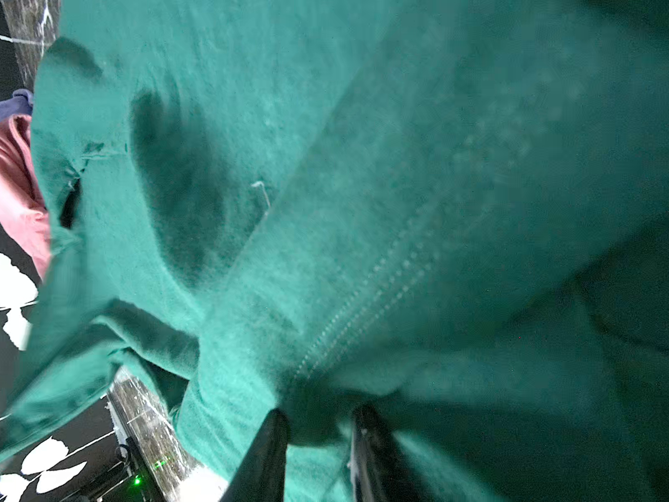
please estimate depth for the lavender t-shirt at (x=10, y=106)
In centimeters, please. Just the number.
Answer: 37.5
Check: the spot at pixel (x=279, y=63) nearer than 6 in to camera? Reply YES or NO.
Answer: YES
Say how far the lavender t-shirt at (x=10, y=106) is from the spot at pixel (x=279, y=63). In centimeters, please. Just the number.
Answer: 55.8
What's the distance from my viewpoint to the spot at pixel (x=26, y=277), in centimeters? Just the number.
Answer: 53.6
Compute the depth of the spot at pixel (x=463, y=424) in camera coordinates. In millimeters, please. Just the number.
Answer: 76
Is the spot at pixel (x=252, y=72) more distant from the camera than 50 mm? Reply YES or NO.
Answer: YES
